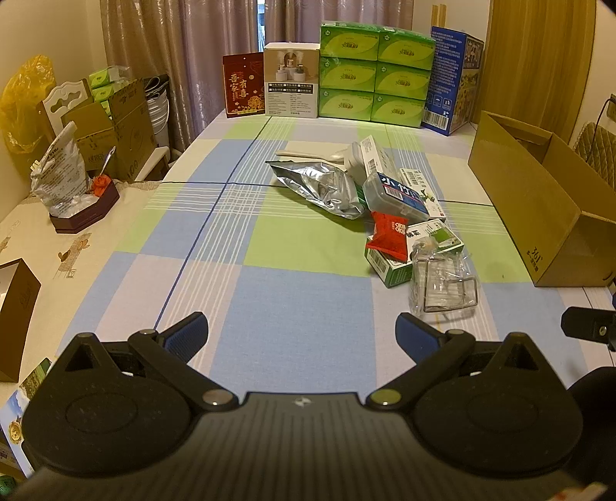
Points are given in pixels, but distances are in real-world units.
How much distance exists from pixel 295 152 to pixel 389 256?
312 millimetres

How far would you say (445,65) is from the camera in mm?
522

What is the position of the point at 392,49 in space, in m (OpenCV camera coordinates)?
(0.200, -0.439, 0.514)

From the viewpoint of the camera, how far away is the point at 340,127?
624mm

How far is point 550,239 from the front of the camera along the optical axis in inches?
10.53

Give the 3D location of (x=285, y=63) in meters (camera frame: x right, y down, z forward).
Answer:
(-0.040, -0.421, 0.569)

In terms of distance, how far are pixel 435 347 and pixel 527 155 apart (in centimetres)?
39.1

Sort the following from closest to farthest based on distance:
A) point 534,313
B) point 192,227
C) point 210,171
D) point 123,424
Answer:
point 123,424, point 534,313, point 192,227, point 210,171

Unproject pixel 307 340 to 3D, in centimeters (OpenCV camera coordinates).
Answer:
(0.4, 8.9, 26.1)

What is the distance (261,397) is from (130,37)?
201.2 centimetres

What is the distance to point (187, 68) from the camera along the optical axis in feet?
4.325

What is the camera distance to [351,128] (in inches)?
24.59

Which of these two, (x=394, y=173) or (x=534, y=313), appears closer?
(x=534, y=313)

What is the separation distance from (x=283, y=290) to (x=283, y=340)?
60 millimetres

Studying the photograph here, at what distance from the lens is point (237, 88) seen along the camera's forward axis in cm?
61.1

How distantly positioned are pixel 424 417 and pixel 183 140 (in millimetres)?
1858

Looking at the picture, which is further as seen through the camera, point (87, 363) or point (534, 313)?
point (534, 313)

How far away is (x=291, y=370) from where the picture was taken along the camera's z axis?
23.7 centimetres

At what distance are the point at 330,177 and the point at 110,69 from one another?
130.0cm

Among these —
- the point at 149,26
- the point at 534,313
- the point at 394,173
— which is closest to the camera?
the point at 534,313

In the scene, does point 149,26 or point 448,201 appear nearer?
point 448,201

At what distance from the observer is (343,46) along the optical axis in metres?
0.525

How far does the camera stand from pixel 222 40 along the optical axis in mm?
1247
